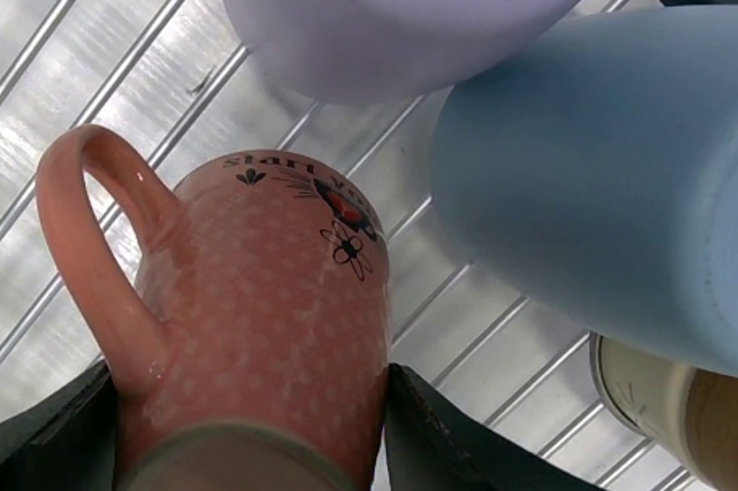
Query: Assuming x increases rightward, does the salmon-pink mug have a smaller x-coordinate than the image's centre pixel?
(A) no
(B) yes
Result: (B) yes
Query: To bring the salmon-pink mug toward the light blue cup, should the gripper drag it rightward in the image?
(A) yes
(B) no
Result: (A) yes
